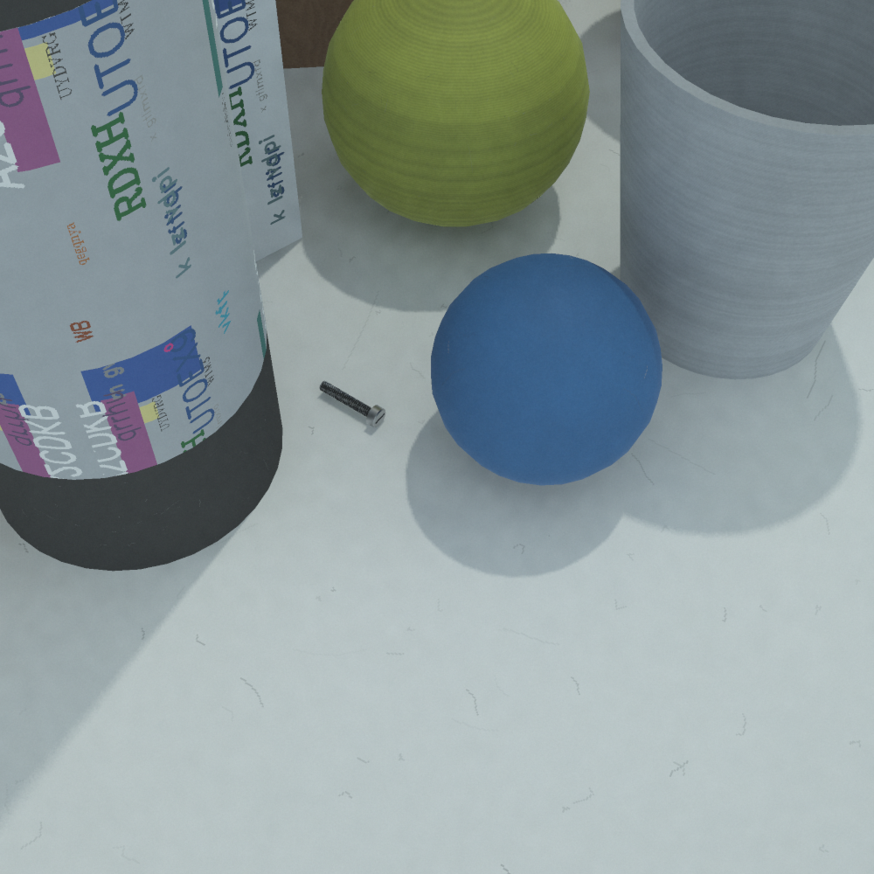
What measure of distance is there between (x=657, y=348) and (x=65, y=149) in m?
0.15

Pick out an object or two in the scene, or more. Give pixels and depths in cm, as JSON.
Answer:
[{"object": "ball", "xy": [546, 369], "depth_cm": 26.1}]

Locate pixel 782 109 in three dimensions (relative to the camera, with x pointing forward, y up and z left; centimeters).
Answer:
(32.4, 9.0, -9.6)

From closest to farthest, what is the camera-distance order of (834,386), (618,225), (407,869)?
(407,869) → (834,386) → (618,225)

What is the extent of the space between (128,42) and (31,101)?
0.70 inches

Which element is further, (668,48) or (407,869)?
(668,48)

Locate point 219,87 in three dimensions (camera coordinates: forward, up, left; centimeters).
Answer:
(21.5, 6.4, 4.0)

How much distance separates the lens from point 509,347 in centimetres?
26.3

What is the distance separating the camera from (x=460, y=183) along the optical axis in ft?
1.04

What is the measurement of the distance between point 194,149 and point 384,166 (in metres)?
0.12

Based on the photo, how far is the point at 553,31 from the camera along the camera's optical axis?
1.035 ft

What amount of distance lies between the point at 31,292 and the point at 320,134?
7.64 inches

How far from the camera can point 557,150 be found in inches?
12.79

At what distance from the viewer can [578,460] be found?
0.27 meters

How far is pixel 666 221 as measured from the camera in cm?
28.5

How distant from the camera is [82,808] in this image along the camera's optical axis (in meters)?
0.25

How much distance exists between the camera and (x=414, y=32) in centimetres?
30.6

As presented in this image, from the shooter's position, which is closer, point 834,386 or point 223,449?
point 223,449
